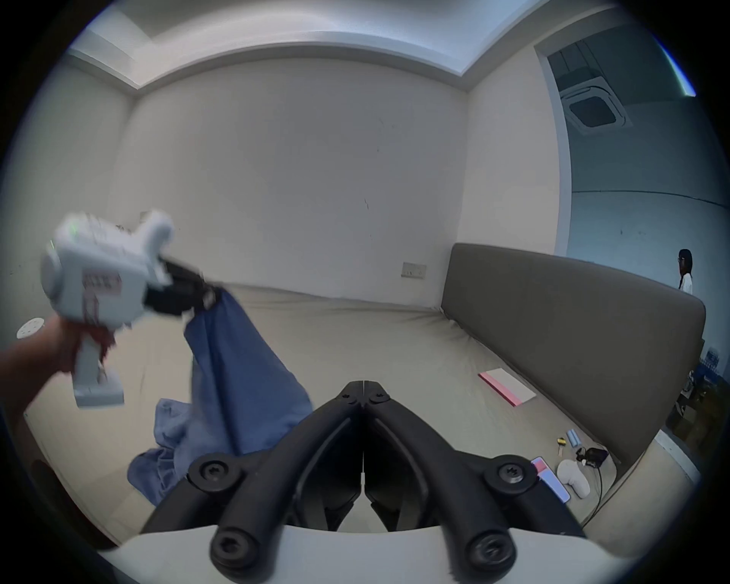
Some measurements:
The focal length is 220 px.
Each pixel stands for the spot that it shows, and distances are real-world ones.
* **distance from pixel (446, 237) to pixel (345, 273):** 0.76 m
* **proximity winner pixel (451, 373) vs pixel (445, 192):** pixel (451, 373)
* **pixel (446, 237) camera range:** 1.44 m
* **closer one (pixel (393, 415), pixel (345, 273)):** pixel (393, 415)
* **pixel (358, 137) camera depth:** 1.20 m
